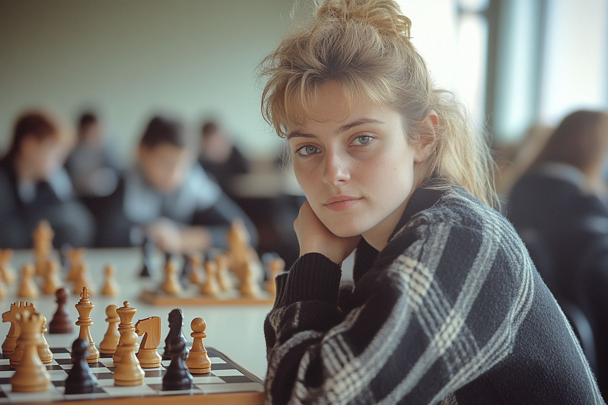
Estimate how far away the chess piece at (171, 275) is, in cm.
206.1
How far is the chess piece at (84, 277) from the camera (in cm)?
206.6
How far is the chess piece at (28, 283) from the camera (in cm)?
201.9
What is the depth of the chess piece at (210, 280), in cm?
206.5
